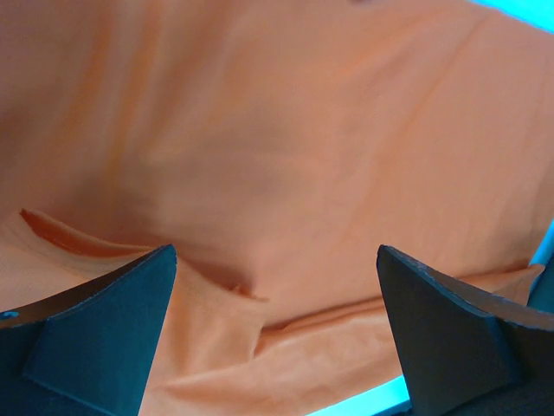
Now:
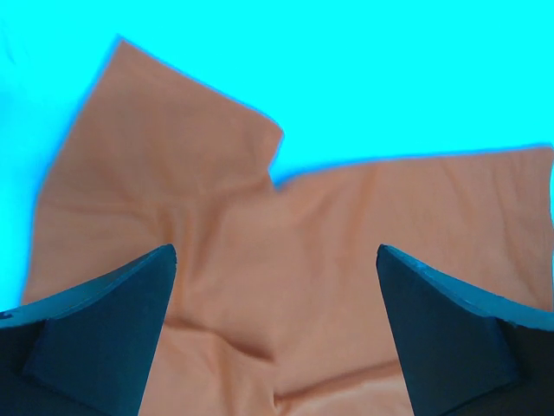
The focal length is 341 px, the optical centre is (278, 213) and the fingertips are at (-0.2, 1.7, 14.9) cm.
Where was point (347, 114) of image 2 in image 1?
out of view
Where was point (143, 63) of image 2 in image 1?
out of view
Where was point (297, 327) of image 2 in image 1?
[297, 247]
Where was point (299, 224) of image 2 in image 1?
[345, 87]
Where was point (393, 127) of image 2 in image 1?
out of view
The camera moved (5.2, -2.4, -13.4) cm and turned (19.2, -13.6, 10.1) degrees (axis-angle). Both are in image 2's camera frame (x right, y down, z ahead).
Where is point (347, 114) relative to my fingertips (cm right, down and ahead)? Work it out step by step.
In image 1: out of view, so can't triangulate
Estimated depth ≈ 32.2 cm
Right of the camera = (x - centre x) · depth / focal length = (347 - 278) · 32.2 / 341 = 6.5 cm
Down from the camera = (y - centre y) · depth / focal length = (114 - 213) · 32.2 / 341 = -9.3 cm
From the fingertips = (right, down, depth) - fingertips = (6.5, -9.3, 32.2) - (-0.2, 1.7, 14.9) = (6.7, -11.0, 17.3) cm
Between the fingers? no
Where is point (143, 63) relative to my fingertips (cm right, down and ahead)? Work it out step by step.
In image 1: out of view, so can't triangulate
Estimated depth ≈ 26.7 cm
Right of the camera = (x - centre x) · depth / focal length = (143 - 278) · 26.7 / 341 = -10.6 cm
Down from the camera = (y - centre y) · depth / focal length = (63 - 213) · 26.7 / 341 = -11.7 cm
From the fingertips = (right, down, depth) - fingertips = (-10.6, -11.7, 26.7) - (-0.2, 1.7, 14.9) = (-10.4, -13.4, 11.8) cm
Between the fingers? no
